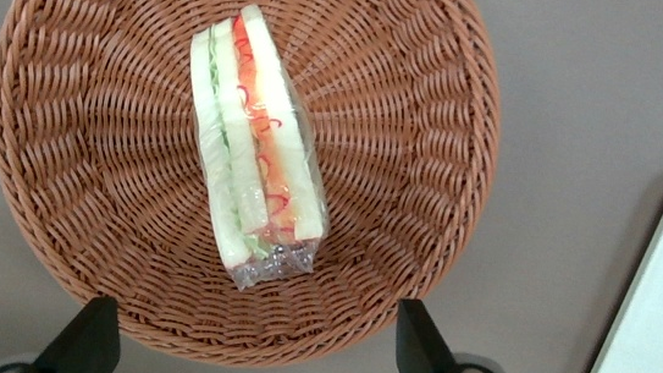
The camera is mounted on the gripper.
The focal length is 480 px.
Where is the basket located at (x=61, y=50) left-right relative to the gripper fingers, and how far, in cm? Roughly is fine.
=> The side-to-side move that centers the gripper on the basket located at (x=61, y=50) is 13 centimeters to the left.
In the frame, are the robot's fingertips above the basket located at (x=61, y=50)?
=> No.
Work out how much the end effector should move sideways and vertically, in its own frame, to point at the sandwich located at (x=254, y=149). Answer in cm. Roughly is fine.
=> The sideways and vertical offset from the gripper's axis to the sandwich located at (x=254, y=149) is 1 centimeter to the left and 4 centimeters up.
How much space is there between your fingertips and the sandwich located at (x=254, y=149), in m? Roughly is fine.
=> The separation between the fingertips and the sandwich located at (x=254, y=149) measures 0.08 meters.
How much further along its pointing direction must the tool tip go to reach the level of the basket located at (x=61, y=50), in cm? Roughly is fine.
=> Ignoring sideways offset, the basket located at (x=61, y=50) is ahead of the fingertips along the gripper's pointing direction by 14 centimeters.
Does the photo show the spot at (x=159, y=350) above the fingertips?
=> No.
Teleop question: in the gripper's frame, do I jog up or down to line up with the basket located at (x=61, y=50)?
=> In the gripper's frame, the vertical direction toward the basket located at (x=61, y=50) is up.
